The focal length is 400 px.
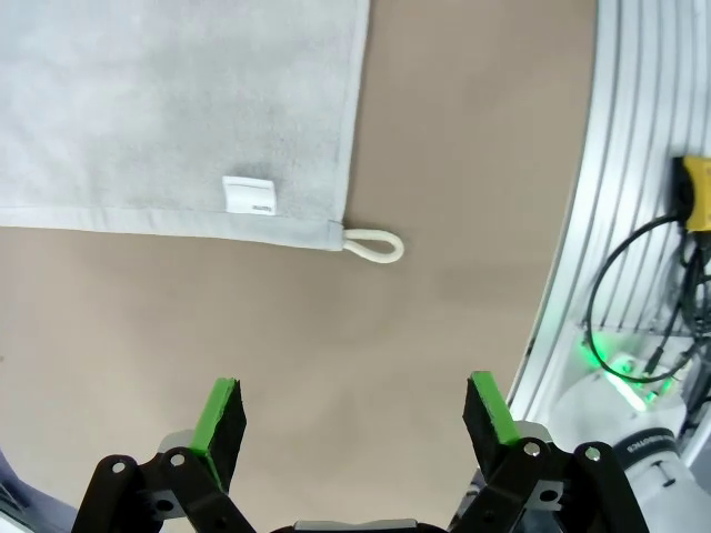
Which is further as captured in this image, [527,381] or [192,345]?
[527,381]

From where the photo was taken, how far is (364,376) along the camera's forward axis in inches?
11.04

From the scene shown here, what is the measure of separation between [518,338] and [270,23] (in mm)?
259

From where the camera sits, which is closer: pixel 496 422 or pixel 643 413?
pixel 496 422

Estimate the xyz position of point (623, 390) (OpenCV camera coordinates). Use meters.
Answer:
(0.311, 0.134, 0.378)

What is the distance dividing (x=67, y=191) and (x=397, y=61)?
23.9 centimetres

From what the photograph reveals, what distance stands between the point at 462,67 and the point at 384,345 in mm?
184

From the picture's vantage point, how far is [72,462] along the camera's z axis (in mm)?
348

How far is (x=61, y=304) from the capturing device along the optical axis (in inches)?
10.55

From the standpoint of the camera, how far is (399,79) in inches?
8.19

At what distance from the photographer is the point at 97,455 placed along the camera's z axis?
33.7 centimetres

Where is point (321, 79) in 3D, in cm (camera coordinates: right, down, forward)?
(-1.8, -11.0, 20.9)

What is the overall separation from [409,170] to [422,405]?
17.2 cm

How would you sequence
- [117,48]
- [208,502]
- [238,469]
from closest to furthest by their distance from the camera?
[208,502] < [117,48] < [238,469]

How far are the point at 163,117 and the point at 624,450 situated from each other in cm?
49.5

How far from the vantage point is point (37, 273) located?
25.8cm

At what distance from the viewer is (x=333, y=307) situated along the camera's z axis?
26.0 cm

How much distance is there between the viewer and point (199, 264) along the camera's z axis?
0.252m

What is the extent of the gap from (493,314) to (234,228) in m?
0.178

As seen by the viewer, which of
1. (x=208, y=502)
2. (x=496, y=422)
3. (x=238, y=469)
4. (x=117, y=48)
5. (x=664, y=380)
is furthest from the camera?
(x=664, y=380)

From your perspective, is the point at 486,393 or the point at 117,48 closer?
the point at 486,393

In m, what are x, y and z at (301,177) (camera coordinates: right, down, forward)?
(-0.031, -0.057, 0.230)

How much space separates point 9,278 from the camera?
0.858ft
